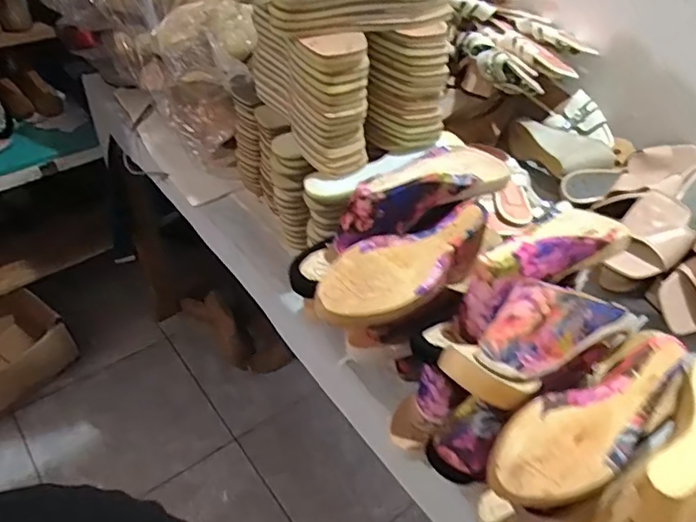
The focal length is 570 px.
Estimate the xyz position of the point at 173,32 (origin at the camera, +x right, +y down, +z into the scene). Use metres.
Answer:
(-0.287, -0.380, 0.996)

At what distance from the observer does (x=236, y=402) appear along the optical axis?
1.635 metres

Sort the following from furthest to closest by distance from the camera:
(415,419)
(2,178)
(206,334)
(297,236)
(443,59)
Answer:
(206,334), (2,178), (297,236), (443,59), (415,419)

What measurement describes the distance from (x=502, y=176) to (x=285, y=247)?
380mm

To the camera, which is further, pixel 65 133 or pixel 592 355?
pixel 65 133

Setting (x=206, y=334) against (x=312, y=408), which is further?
(x=206, y=334)

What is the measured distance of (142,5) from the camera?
1.097m

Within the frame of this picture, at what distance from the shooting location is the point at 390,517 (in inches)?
52.49

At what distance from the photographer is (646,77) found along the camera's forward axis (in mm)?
966

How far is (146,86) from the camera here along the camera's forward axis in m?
1.157

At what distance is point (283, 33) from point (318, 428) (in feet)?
3.532

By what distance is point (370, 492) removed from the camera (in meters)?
1.374

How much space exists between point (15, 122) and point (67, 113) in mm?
111

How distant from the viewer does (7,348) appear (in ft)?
5.743

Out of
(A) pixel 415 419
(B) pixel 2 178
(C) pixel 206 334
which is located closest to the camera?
(A) pixel 415 419

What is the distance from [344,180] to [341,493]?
93.1cm

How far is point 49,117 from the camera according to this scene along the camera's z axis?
4.858ft

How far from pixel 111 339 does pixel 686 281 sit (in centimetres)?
159.1

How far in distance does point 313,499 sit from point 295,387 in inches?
11.92

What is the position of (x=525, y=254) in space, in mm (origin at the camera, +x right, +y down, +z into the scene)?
(179, -7, 562)

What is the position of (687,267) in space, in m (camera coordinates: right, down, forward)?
(0.463, 0.009, 0.742)

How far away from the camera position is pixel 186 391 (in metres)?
1.700

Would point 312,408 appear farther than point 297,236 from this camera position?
Yes
